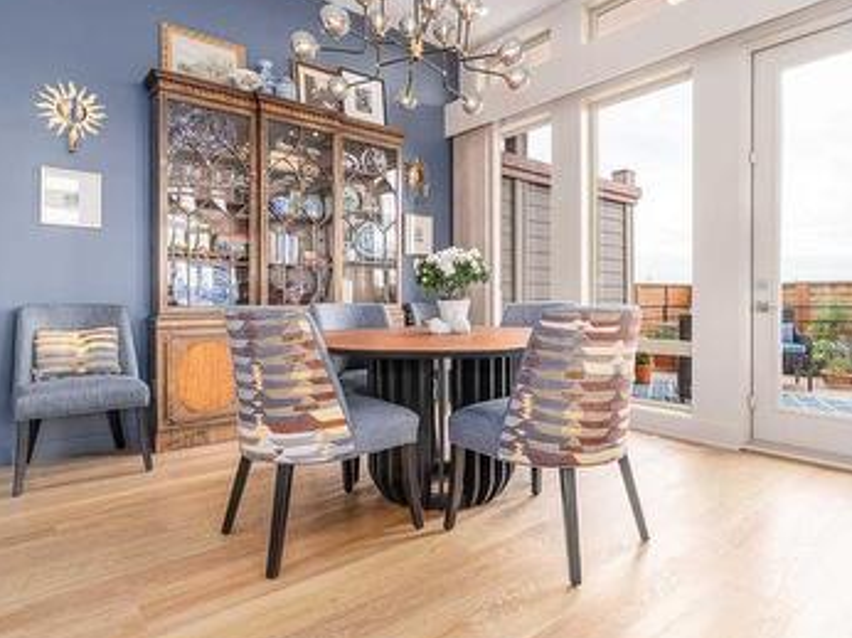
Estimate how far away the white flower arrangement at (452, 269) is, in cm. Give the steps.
Edges: (414, 272), (490, 272)
Actual size ~ 34.7 cm
Size in the image = 490 - 414 = 76 px
Focal length ~ 540 px
Depth = focal length * actual size / size in the image = 540 * 34.7 / 76 = 246.6 cm
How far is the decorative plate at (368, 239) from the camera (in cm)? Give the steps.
Edges: (368, 222), (368, 260)
Actual size ~ 30.9 cm
Size in the image = 260 - 222 = 38 px
Depth = focal length * actual size / size in the image = 540 * 30.9 / 38 = 439.1 cm
